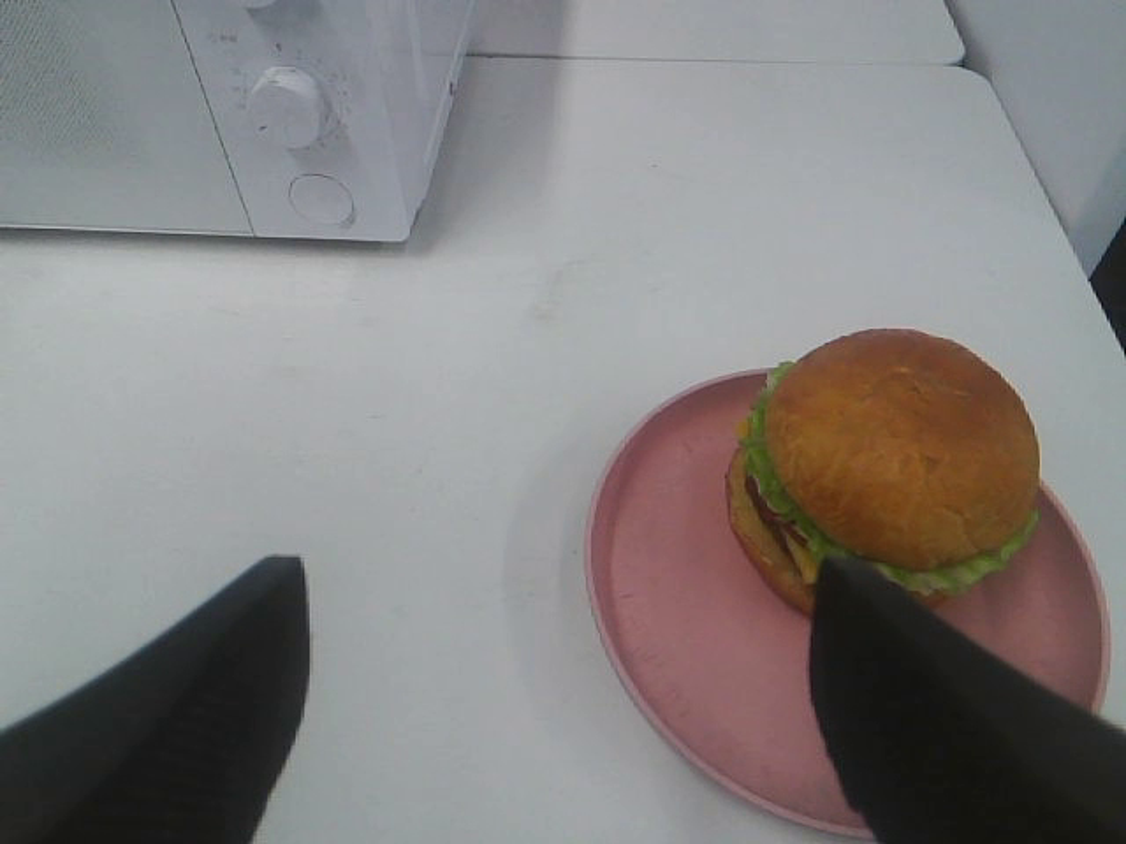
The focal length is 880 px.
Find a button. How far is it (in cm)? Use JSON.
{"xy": [319, 197], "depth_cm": 49.7}
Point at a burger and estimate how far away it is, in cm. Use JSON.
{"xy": [889, 449], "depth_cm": 30.7}
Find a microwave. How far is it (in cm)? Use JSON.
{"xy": [252, 118], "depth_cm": 44.3}
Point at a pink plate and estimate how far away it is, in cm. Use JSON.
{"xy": [706, 649], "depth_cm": 35.9}
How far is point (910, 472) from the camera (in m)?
0.30
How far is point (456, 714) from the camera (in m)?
0.35
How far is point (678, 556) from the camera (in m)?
0.39
